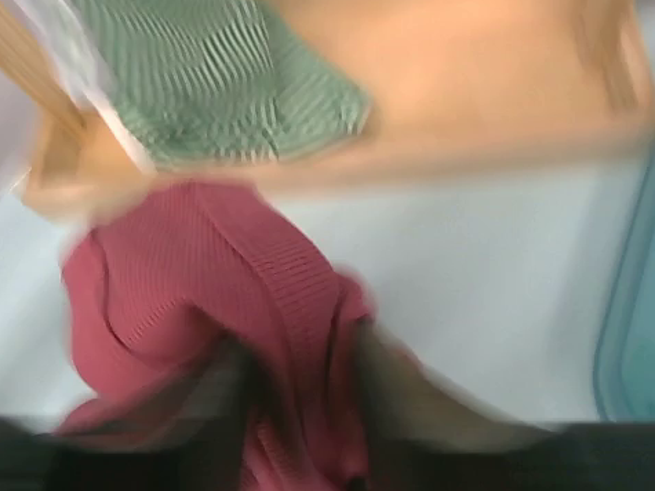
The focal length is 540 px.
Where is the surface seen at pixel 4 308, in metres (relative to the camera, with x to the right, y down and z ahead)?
(-0.326, 0.063, 0.528)

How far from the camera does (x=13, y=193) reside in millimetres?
583

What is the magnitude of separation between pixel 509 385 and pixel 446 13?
1.210 feet

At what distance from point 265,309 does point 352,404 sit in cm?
3.3

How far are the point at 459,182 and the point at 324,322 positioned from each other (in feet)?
1.236

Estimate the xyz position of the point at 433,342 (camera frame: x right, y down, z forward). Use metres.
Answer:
(0.085, 0.078, 0.434)

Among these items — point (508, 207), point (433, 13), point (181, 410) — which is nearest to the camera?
point (181, 410)

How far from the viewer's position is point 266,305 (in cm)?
12.6

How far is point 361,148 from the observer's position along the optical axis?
0.457 metres

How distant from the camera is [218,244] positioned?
133 mm

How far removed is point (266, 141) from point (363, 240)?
0.120m

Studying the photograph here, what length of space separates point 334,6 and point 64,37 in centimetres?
36.2

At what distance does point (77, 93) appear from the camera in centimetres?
29.3

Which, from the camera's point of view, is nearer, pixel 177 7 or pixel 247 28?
pixel 177 7

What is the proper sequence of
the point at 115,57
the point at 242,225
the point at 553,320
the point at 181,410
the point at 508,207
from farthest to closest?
the point at 508,207
the point at 553,320
the point at 115,57
the point at 242,225
the point at 181,410

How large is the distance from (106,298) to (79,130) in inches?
19.68

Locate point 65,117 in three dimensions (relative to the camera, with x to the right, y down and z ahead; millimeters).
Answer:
(-275, -134, 557)

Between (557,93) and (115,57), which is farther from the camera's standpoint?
(557,93)

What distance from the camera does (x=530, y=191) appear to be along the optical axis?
1.537 ft

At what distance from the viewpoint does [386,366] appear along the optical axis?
105 mm

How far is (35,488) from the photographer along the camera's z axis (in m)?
0.038

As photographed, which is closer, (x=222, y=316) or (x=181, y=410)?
(x=181, y=410)

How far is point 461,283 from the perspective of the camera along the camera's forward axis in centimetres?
44.9
